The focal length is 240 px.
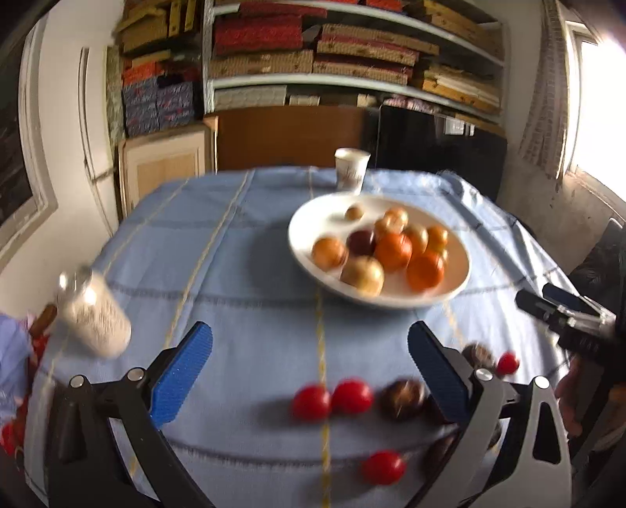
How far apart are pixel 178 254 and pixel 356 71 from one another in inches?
49.44

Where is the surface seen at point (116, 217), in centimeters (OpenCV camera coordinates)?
(-121.9, -25.1, 113.8)

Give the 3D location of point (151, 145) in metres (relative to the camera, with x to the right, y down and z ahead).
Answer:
(-0.879, -0.621, 1.016)

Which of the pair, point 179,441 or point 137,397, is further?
point 179,441

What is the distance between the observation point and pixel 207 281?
0.918ft

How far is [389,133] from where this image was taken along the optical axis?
1086 mm

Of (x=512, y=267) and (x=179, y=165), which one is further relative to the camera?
(x=179, y=165)

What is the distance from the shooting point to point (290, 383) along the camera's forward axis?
0.188m

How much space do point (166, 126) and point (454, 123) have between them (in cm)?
168.1

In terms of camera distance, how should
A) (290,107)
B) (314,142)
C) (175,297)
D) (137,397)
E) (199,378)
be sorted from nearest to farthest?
(137,397) → (199,378) → (175,297) → (290,107) → (314,142)

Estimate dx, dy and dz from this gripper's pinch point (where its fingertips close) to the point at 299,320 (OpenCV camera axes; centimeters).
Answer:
(-1.0, 3.0, 11.2)

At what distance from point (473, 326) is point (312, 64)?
1.296 meters

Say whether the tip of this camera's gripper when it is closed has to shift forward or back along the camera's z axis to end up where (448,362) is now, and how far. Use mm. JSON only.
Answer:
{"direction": "back", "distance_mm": 60}

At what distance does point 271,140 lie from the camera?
3.793 feet

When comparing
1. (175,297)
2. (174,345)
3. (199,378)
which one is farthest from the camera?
(175,297)

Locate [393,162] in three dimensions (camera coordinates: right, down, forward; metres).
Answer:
(0.454, -0.517, 1.177)

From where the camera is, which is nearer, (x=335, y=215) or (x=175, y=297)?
(x=175, y=297)

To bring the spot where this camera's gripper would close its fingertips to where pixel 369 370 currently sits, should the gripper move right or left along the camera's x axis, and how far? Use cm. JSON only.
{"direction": "right", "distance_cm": 5.5}

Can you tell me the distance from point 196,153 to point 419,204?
111.6 centimetres

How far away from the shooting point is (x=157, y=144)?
102.2cm

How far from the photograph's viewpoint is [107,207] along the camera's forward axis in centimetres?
103.9

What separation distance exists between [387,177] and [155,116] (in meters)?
1.376

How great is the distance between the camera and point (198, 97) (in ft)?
3.374

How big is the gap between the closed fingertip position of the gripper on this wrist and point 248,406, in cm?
10.9

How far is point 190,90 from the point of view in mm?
994

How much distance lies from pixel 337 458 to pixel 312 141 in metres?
1.297

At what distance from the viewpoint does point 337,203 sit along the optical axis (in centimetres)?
39.3
